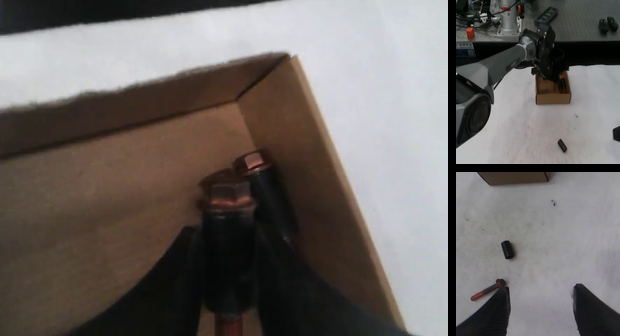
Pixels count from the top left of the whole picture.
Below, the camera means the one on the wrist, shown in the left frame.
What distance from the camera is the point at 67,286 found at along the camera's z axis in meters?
0.14

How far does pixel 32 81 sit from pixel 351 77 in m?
0.18

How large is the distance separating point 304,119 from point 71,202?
102mm

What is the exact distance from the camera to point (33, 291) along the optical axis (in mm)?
133

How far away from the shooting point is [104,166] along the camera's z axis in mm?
151

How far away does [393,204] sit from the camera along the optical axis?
0.21 m

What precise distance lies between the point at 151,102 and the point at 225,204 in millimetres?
55

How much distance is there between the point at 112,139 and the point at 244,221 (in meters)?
0.08

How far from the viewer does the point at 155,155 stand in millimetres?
161

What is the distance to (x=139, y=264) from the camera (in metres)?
0.15

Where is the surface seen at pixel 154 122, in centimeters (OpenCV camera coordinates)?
(-3.3, -1.5, 16.4)

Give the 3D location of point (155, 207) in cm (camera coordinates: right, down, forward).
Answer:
(-3.1, 2.4, 15.7)

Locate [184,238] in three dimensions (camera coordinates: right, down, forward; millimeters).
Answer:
(-12, 25, 103)

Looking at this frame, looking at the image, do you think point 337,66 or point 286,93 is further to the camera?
point 337,66

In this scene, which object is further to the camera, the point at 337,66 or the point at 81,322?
the point at 337,66

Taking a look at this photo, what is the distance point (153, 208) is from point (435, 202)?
17.7 centimetres

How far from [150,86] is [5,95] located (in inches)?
2.86

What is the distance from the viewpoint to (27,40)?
152mm

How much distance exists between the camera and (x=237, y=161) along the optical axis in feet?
0.57

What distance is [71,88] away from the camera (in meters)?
0.15

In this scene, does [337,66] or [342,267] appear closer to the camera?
[342,267]
